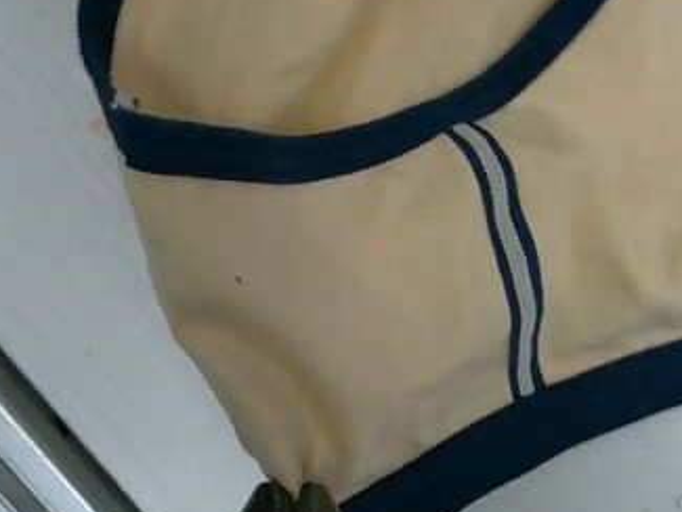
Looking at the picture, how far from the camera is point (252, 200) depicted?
6.93 inches

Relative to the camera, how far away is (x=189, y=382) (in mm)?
200

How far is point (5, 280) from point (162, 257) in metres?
0.044

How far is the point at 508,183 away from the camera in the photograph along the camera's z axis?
0.582ft

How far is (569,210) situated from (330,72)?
0.190ft

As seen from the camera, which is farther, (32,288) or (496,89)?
(32,288)

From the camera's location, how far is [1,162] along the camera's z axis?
0.629ft

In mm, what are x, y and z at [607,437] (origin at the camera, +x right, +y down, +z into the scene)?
(65, 44, 199)

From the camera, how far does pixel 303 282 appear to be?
17.6 centimetres

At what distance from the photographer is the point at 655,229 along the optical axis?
0.179 meters

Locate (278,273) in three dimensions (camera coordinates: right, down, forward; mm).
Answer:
(-13, 4, 176)

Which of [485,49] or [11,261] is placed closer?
[485,49]

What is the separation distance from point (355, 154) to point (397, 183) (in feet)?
0.035

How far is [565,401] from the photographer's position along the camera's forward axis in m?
0.186

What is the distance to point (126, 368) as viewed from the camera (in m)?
0.200

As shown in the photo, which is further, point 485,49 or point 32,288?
point 32,288

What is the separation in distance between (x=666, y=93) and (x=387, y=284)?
69 millimetres
